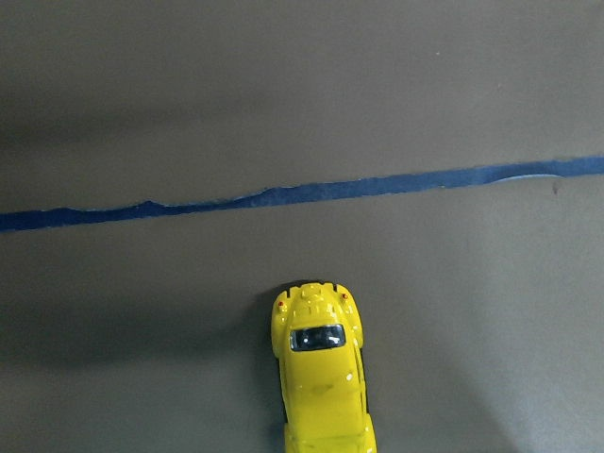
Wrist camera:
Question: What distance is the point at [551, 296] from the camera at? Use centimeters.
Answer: around 23.9 centimeters

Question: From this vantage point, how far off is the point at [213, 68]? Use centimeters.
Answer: around 22.6 centimeters

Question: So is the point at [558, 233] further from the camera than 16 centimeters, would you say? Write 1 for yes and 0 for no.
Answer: 1

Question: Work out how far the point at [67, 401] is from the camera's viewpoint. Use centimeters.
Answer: around 24.2 centimeters

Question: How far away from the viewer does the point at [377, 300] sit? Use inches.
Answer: around 9.4 inches

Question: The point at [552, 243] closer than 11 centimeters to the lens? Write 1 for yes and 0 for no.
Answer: 0

